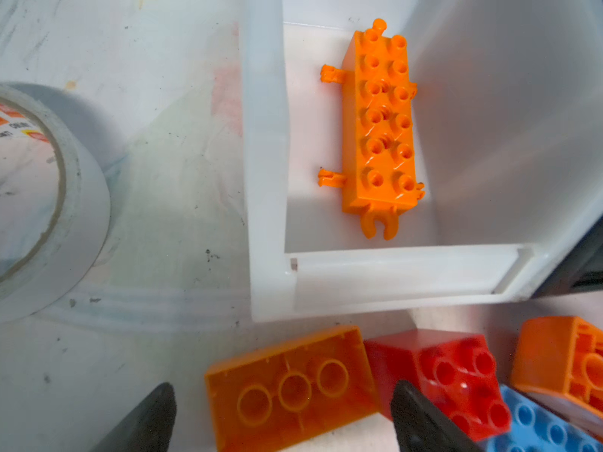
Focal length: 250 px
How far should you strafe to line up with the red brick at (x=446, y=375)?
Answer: Best guess: 2.3 inches right.
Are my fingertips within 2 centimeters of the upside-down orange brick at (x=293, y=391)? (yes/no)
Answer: yes
